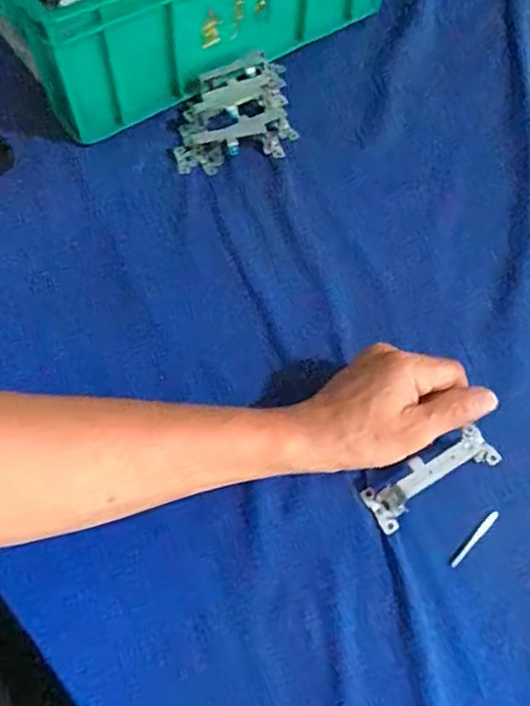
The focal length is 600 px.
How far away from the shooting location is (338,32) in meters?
0.659

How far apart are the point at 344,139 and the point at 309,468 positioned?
1.123 feet

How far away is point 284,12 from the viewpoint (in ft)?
1.954

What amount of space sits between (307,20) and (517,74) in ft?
0.784

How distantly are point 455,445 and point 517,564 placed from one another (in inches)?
3.46

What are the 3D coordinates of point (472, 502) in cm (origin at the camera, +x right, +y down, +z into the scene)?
(14.7, 10.5, 45.3)

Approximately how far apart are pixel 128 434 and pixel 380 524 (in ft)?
0.630

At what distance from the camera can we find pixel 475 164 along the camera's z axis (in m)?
0.586

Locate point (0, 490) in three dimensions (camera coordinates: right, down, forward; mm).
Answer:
(-142, 73, 327)

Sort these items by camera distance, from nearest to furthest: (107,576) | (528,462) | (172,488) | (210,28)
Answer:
(172,488), (107,576), (528,462), (210,28)

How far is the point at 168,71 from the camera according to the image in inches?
23.09

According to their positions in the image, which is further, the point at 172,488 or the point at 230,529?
the point at 230,529

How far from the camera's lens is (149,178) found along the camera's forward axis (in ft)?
1.887

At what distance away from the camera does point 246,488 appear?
44.6 centimetres

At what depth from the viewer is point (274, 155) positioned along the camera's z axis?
580mm

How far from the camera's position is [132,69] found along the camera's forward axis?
559 mm

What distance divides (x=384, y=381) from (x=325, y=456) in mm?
63

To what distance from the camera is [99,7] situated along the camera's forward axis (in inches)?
18.40

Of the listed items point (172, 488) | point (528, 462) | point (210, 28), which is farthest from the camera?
point (210, 28)

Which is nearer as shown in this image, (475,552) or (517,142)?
(475,552)

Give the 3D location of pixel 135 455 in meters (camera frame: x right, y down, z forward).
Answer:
(-0.078, 0.061, 0.367)

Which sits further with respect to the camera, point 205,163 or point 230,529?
point 205,163

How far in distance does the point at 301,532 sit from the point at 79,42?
44.4 cm
